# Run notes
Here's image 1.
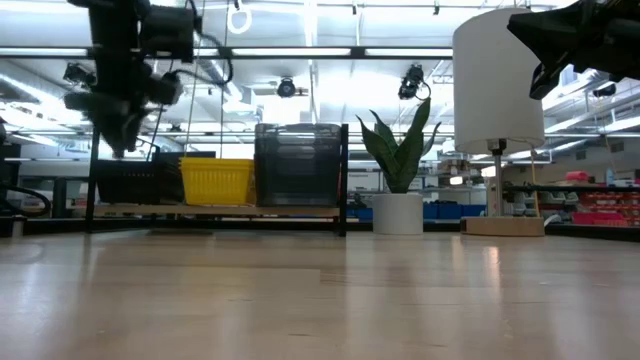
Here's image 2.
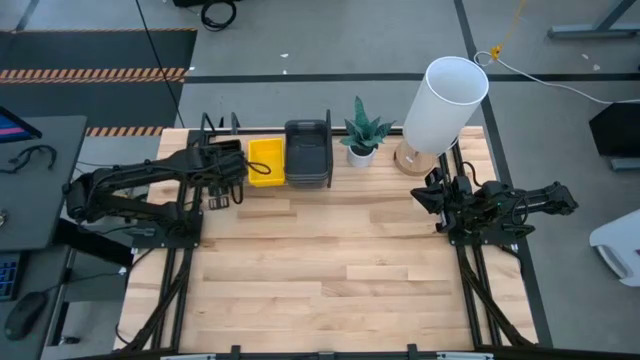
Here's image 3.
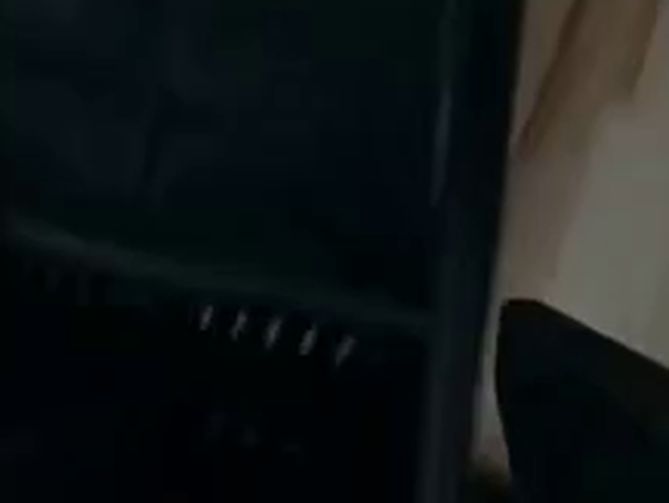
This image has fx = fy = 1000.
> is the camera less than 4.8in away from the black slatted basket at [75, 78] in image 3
no
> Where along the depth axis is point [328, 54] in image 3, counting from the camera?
Estimated at 8.4in.
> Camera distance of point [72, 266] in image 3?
About 9.8in.
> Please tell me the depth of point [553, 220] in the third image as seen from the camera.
Around 9.0in.
